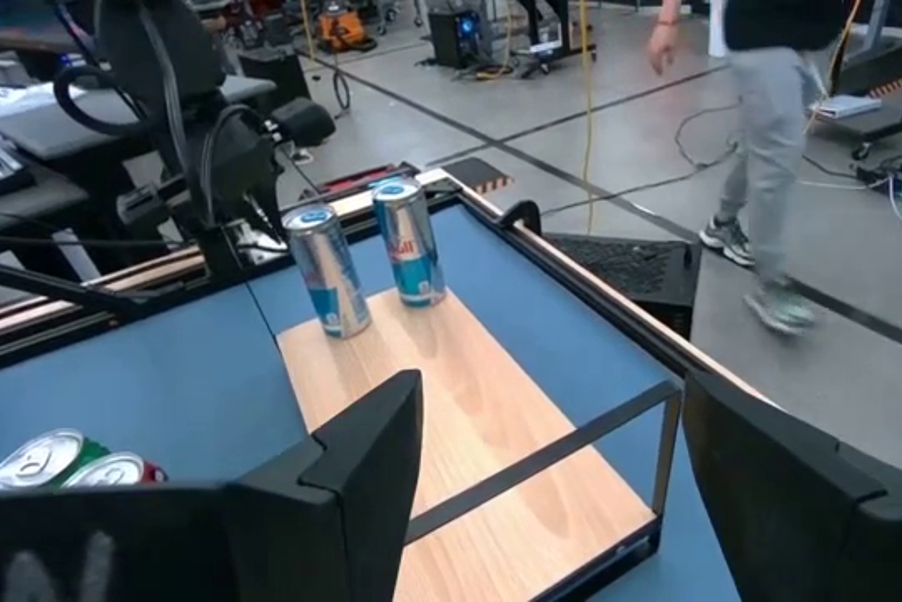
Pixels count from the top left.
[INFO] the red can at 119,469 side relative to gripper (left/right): left
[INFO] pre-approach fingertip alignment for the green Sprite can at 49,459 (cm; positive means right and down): -33.7, 17.7
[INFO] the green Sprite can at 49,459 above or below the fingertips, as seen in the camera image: below
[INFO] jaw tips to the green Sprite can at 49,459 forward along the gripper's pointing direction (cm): 21.7
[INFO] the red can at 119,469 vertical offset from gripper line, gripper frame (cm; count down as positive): 17.7
